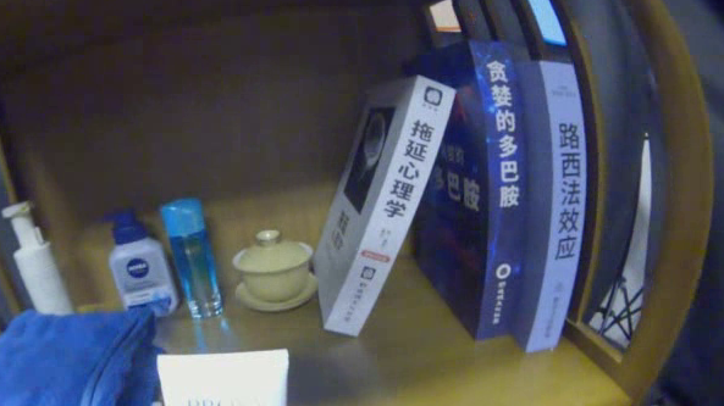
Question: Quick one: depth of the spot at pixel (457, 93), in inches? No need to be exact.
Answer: 12 inches

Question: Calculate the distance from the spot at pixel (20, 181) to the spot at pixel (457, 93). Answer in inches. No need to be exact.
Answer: 19 inches

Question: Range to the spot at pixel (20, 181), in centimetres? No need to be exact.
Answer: 35 centimetres

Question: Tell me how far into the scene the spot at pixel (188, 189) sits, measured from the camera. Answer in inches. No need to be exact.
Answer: 17 inches

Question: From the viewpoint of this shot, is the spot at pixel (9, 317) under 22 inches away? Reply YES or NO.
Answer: YES

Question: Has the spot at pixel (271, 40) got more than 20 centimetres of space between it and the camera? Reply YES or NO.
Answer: YES

